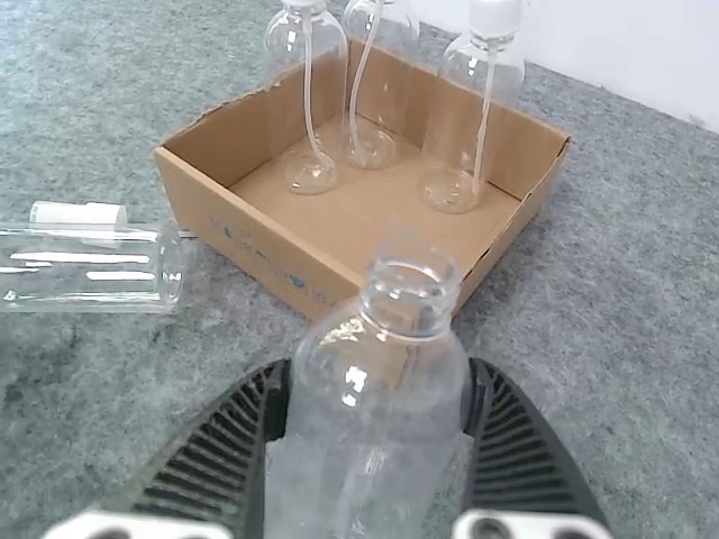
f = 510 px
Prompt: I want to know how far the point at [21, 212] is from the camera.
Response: Approximately 28.4 centimetres.

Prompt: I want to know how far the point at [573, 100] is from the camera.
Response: Approximately 39.6 centimetres.

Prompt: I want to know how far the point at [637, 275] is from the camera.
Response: Approximately 29.2 centimetres.

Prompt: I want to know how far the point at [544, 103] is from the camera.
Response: Approximately 39.0 centimetres.

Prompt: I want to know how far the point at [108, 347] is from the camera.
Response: Approximately 23.8 centimetres.

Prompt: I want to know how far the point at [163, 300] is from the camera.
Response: Approximately 25.3 centimetres.

